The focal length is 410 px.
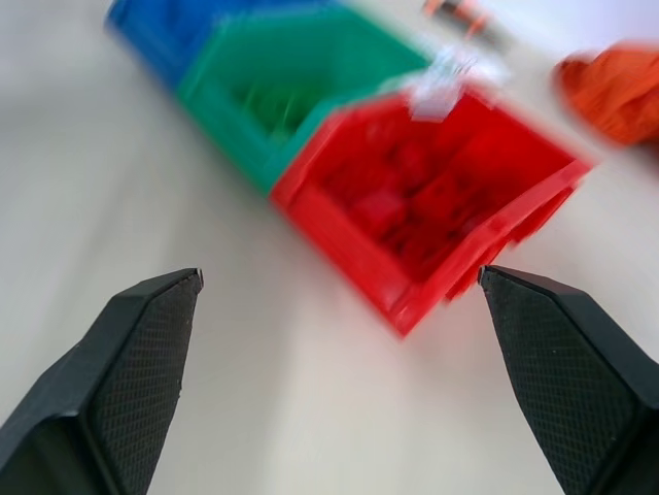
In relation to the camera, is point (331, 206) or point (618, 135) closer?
point (331, 206)

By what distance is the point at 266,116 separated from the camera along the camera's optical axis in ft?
1.016

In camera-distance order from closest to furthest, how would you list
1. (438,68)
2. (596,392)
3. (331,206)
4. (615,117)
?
(596,392) < (331,206) < (438,68) < (615,117)

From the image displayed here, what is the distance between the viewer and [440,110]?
12.02 inches

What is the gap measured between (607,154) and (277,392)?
0.452 meters

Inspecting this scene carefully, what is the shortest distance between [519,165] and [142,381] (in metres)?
0.298

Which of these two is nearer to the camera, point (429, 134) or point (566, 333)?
point (566, 333)

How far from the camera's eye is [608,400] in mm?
60

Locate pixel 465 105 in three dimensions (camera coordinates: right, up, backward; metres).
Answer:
(0.109, 0.107, -0.311)

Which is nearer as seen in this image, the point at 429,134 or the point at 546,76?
the point at 429,134

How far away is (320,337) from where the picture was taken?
0.764ft

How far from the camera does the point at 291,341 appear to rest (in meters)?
0.228

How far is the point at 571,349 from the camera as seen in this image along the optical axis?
68mm

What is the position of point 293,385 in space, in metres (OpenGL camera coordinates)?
(-0.015, -0.072, -0.213)

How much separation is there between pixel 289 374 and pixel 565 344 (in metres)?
0.167

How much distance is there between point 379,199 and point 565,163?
135mm

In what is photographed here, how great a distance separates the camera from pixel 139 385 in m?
0.067

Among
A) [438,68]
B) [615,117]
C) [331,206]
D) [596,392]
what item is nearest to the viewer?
[596,392]

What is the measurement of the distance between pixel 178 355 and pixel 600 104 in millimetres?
556

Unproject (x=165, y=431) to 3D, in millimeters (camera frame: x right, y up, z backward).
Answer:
(-30, -35, -77)

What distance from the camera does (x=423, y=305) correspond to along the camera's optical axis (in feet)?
0.690

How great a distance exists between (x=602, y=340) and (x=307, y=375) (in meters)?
0.171

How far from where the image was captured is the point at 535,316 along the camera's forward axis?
0.258 ft
